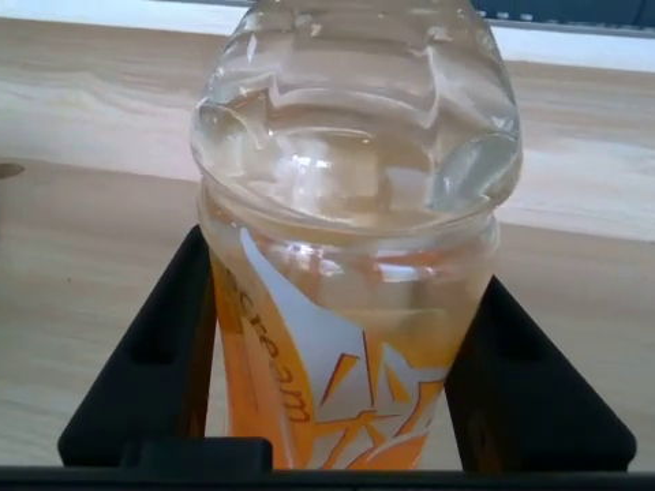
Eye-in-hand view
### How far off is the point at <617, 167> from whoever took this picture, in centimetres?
40.8 cm.

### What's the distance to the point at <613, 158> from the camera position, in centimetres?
40.5 cm.

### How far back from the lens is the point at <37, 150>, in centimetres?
48.4 cm.

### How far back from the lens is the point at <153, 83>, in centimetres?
43.2 cm.

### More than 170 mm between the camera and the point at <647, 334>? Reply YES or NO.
YES.

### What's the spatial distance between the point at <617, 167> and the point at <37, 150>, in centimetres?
58.9 cm.

